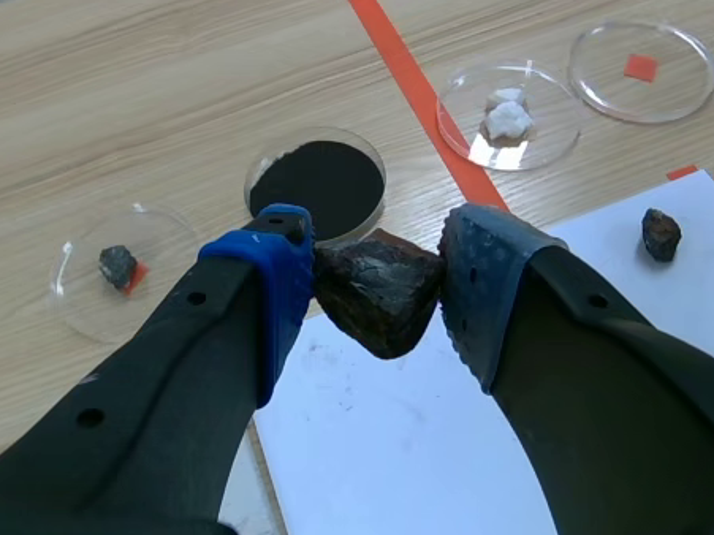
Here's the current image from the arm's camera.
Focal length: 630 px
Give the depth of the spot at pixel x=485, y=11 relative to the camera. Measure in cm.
The camera is 46.2cm from the spot at pixel x=485, y=11.
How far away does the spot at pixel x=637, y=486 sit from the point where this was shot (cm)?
8.8cm.
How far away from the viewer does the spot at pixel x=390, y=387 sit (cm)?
Approximately 33.0cm.
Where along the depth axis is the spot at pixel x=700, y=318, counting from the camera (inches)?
That's 13.3in.
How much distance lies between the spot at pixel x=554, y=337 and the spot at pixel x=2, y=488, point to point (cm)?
Roughly 8.4cm in a straight line.
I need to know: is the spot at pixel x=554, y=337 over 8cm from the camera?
Yep.
